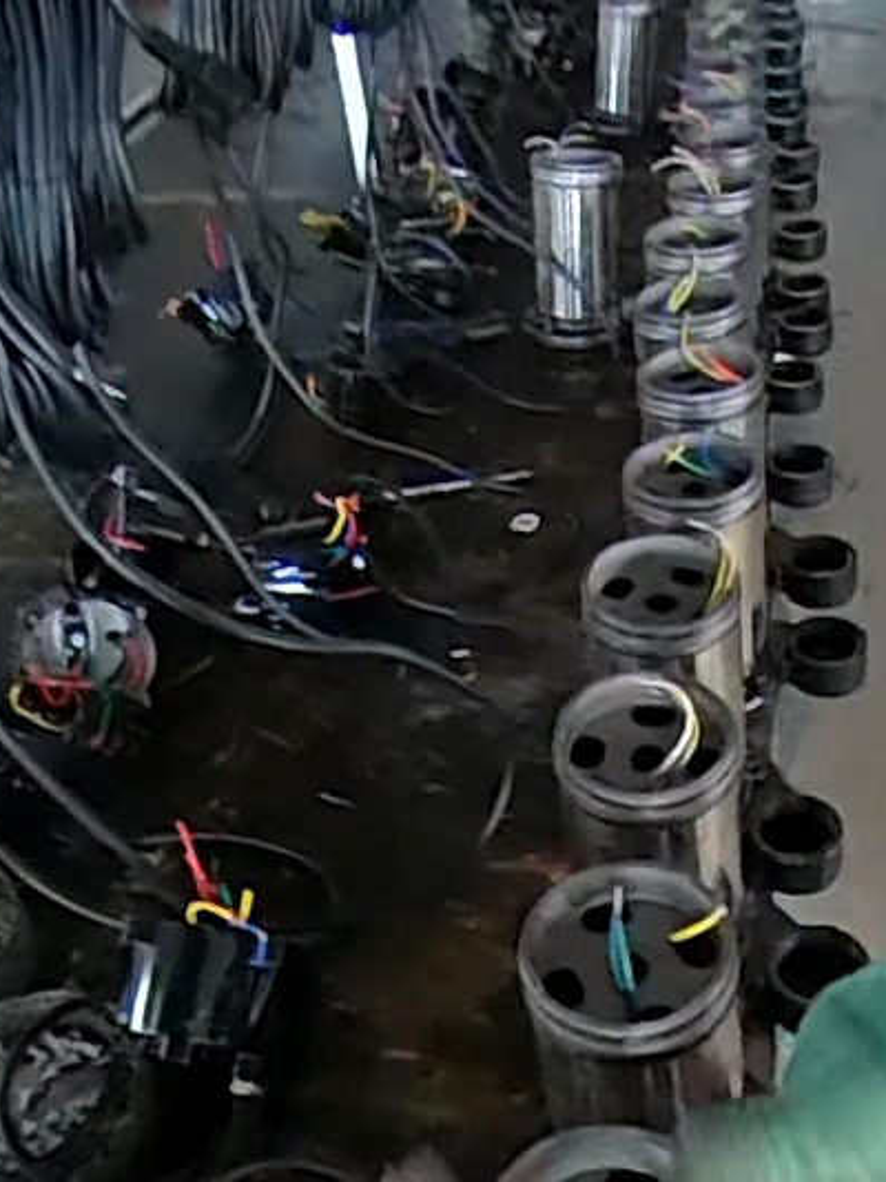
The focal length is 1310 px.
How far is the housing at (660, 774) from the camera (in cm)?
64.1
